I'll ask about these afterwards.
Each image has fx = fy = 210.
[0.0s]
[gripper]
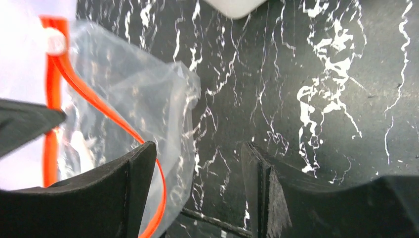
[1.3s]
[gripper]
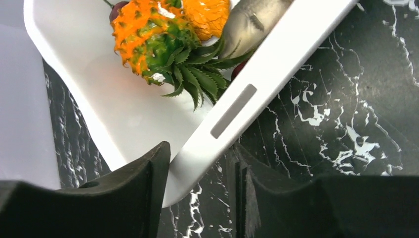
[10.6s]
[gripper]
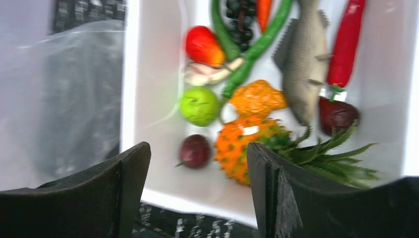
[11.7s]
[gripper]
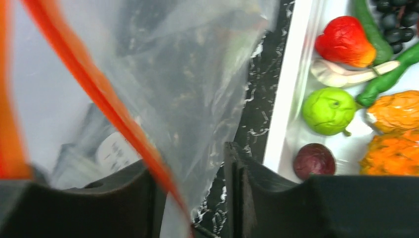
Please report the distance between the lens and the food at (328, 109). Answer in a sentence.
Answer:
It's about 274 millimeters away.
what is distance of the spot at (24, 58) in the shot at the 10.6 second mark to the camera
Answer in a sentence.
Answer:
The depth is 580 millimeters.
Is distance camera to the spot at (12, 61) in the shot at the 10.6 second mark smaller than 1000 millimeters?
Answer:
yes
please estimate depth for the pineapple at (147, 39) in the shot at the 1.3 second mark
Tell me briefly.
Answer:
Close to 227 millimeters.
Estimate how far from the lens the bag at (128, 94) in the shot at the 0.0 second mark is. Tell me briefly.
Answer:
About 447 millimeters from the camera.
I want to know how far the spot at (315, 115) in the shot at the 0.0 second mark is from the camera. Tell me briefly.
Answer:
Looks like 276 millimeters.
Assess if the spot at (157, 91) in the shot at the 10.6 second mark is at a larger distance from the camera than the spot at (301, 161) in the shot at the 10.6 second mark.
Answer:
yes
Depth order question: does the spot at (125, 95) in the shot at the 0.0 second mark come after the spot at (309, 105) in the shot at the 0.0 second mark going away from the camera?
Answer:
yes
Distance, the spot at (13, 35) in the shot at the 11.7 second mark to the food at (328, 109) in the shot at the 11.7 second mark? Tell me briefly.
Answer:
About 564 millimeters apart.
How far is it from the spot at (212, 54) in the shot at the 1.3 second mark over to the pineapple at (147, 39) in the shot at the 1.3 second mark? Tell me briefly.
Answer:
Approximately 71 millimeters.
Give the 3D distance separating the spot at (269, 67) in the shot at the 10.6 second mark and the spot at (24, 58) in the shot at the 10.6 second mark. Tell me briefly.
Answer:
approx 654 millimeters
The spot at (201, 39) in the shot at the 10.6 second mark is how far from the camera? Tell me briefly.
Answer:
Estimated at 335 millimeters.
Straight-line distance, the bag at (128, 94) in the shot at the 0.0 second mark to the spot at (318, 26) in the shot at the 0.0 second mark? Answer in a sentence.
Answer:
The distance is about 361 millimeters.
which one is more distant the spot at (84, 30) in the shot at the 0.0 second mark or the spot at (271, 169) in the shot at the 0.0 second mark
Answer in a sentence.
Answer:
The spot at (84, 30) in the shot at the 0.0 second mark, it's more distant.
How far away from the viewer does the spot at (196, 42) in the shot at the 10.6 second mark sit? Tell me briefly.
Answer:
338 millimeters, roughly.
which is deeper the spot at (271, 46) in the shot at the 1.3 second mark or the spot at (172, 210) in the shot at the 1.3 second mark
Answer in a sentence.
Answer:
The spot at (172, 210) in the shot at the 1.3 second mark is the farther one.
